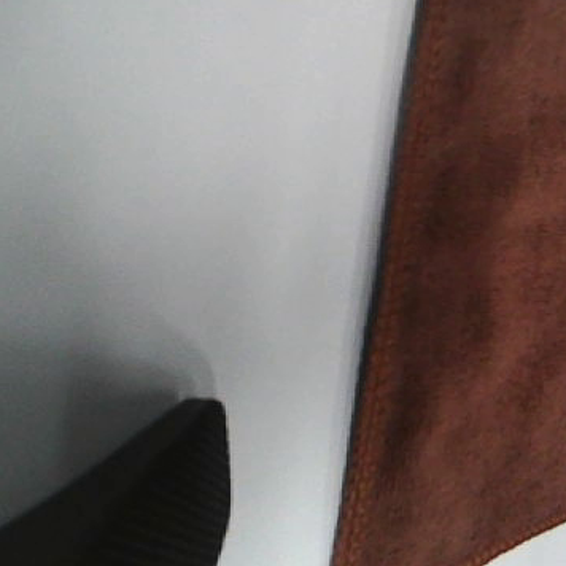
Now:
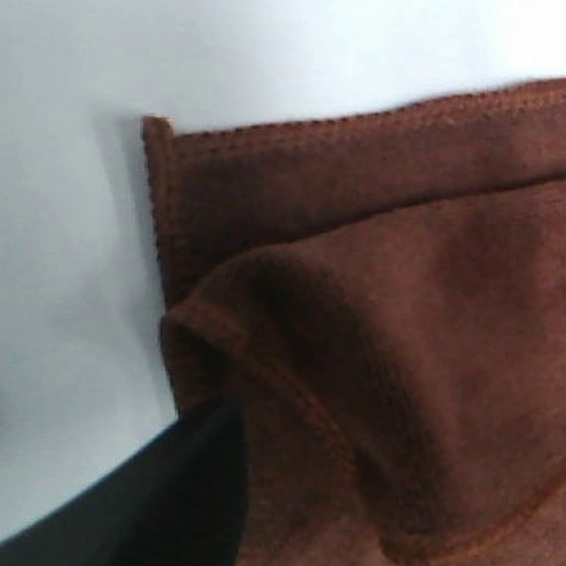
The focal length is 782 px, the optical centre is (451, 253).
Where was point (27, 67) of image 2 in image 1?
out of view
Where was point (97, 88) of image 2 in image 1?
out of view
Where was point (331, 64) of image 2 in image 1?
out of view
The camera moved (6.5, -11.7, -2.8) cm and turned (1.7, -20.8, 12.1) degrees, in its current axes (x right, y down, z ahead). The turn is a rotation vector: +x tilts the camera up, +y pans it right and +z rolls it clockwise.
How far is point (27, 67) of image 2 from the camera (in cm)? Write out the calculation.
In image 1: out of view, so can't triangulate
Estimated depth ≈ 13.3 cm
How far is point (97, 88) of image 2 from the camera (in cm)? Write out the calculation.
In image 1: out of view, so can't triangulate
Estimated depth ≈ 13.8 cm
